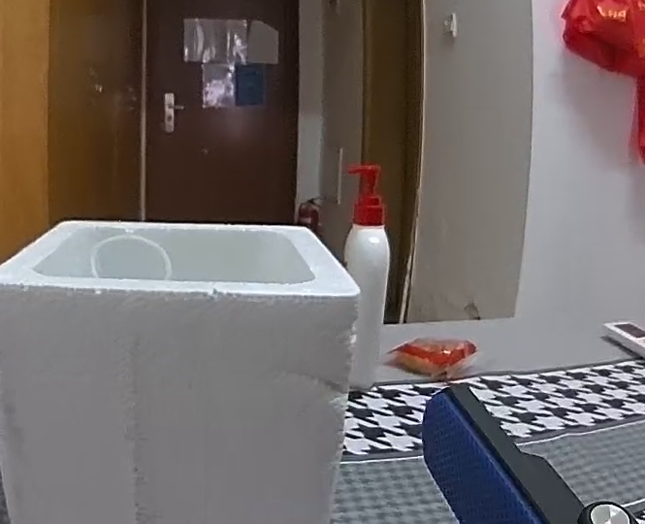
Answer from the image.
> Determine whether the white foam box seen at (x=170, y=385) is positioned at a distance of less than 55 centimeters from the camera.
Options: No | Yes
Yes
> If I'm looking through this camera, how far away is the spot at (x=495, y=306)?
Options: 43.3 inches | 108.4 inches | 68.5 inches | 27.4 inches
68.5 inches
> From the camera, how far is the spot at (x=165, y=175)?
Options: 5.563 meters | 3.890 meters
3.890 meters
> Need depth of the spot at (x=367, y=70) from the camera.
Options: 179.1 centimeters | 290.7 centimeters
290.7 centimeters
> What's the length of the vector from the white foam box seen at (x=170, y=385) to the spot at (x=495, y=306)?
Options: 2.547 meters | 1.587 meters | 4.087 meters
1.587 meters
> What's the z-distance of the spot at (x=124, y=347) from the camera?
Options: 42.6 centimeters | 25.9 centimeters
25.9 centimeters
